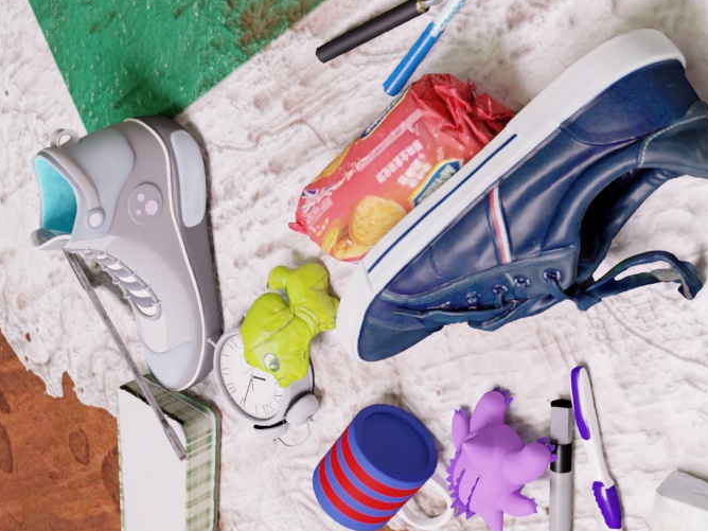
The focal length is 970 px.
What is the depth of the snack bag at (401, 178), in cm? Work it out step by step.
Opposite edges: (312, 242), (473, 84)
Real size across the line of sight ≈ 15.3 cm
Size in pixels = sqrt((473 - 312)^2 + (242 - 84)^2) = 226 px
Distance from the camera = focal length * real size / size in pixels = 970 * 15.3 / 226 = 65.7 cm
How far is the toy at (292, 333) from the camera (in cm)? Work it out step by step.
Opposite edges: (322, 264), (259, 369)
Real size across the line of sight ≈ 10.1 cm
Size in pixels = sqrt((322 - 259)^2 + (369 - 264)^2) = 122 px
Distance from the camera = focal length * real size / size in pixels = 970 * 10.1 / 122 = 80.3 cm
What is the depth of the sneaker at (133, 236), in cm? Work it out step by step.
Opposite edges: (145, 117), (175, 390)
Real size across the line of sight ≈ 23.9 cm
Size in pixels = sqrt((175 - 145)^2 + (390 - 117)^2) = 275 px
Distance from the camera = focal length * real size / size in pixels = 970 * 23.9 / 275 = 84.3 cm
